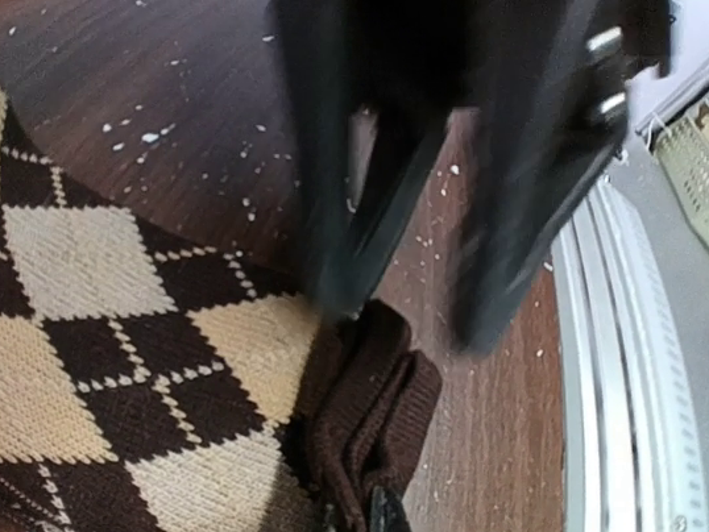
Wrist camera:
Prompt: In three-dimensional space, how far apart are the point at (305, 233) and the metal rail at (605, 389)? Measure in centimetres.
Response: I'd say 17.0 centimetres.

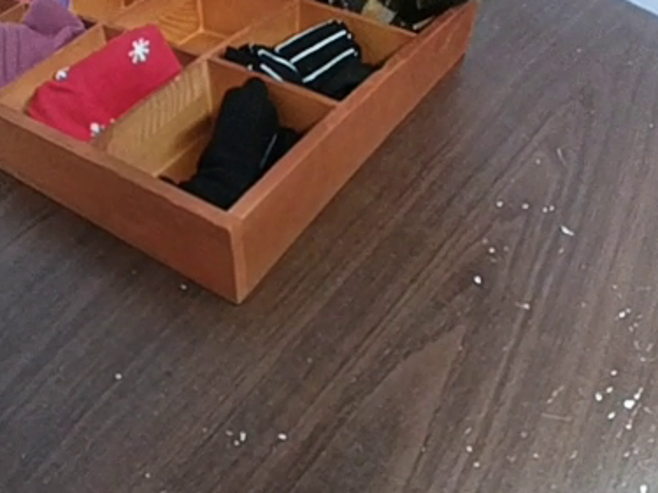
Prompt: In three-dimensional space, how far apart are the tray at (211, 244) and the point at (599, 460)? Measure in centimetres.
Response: I'd say 18.0 centimetres.

